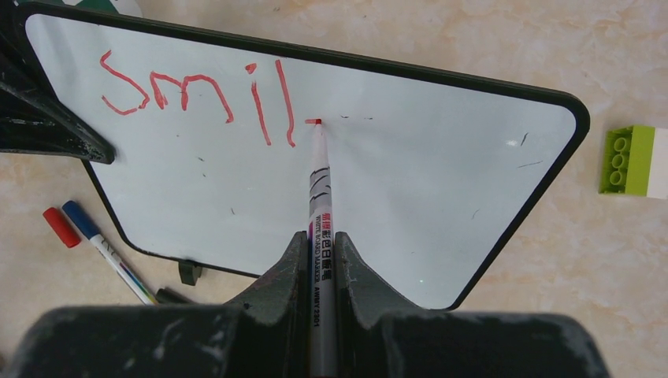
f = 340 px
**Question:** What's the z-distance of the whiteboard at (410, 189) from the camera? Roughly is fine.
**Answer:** 0.21 metres, roughly.

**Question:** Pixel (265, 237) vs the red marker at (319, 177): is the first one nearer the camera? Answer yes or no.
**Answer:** No.

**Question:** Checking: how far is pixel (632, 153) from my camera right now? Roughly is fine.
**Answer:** It's 0.31 metres away.

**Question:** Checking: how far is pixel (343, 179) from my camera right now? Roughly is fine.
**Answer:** 0.21 metres or so.

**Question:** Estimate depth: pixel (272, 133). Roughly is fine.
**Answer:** About 0.20 metres from the camera.

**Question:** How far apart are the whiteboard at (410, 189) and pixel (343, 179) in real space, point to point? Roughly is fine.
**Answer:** I'd say 0.04 metres.

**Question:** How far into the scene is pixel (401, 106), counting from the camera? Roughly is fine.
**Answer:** Depth: 0.18 metres.

